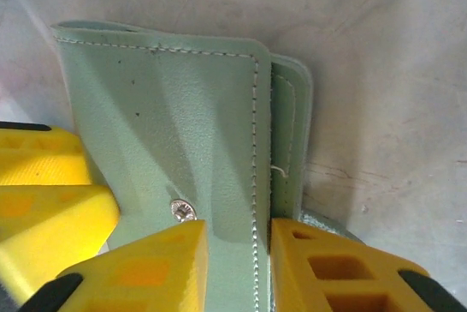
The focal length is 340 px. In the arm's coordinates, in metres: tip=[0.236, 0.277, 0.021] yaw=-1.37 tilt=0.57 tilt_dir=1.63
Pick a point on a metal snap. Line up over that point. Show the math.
Metal snap: at (183, 207)
Spot straight below the gripper: (239, 235)
Gap right in the image ≈ -0.018 m
Gap up in the image ≈ 0.004 m
Image right, in the arm's axes = (cos(yaw), sin(yaw)) = (cos(-1.37), sin(-1.37)) = (0.199, -0.980)
Image up, in the arm's axes = (-sin(yaw), cos(yaw)) = (0.980, 0.199)
Move = gap right · image right + gap up · image up = -0.018 · (0.199, -0.980) + 0.004 · (0.980, 0.199) = (0.000, 0.018) m
New position = tip + move = (0.236, 0.277) + (0.000, 0.018) = (0.236, 0.295) m
Length of the move = √(0.000² + 0.018²) = 0.018 m
Lined up already (within 0.02 m)? 0.018 < 0.02, so yes
